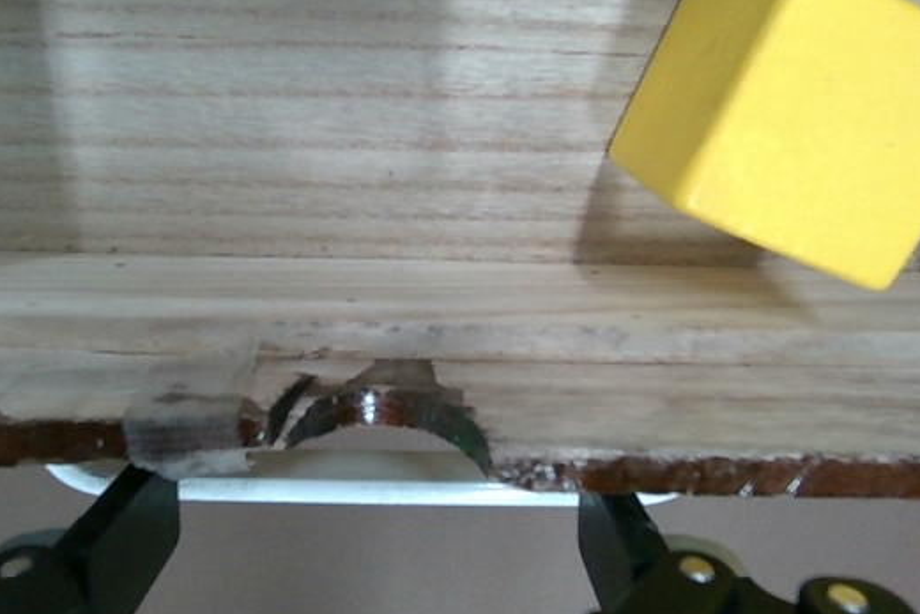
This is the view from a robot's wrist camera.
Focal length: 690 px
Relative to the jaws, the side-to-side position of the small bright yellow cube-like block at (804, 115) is 7.9 cm right.
